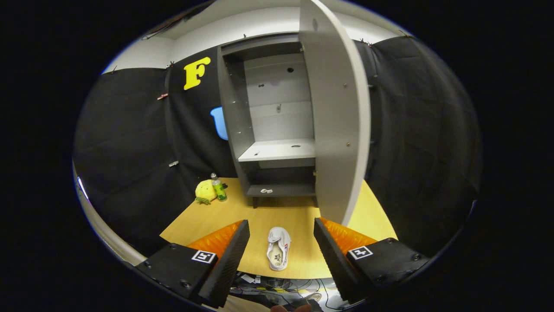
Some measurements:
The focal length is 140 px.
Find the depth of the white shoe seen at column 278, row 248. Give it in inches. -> 17.2 in.
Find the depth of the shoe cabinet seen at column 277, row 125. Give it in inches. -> 29.5 in.
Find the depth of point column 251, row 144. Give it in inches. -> 28.4 in.
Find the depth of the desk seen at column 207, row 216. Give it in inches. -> 25.1 in.
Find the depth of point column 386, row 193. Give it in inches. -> 37.3 in.
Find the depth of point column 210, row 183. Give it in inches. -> 31.1 in.
